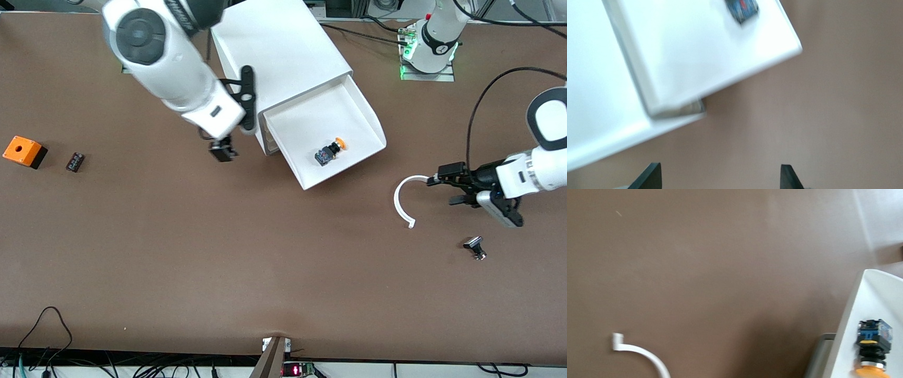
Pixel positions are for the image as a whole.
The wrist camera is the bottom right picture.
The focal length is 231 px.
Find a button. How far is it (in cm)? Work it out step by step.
Pixel: (874, 354)
Opposite edges: (857, 349), (890, 350)
Size in pixels = √((890 − 857)² + (350 − 349)²) = 33 px
Real size ≈ 5.1 cm
Depth = focal length × real size / size in pixels = 231 × 5.1 / 33 = 35.7 cm
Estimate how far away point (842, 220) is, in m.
0.715
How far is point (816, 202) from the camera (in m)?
0.653
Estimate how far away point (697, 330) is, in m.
0.440
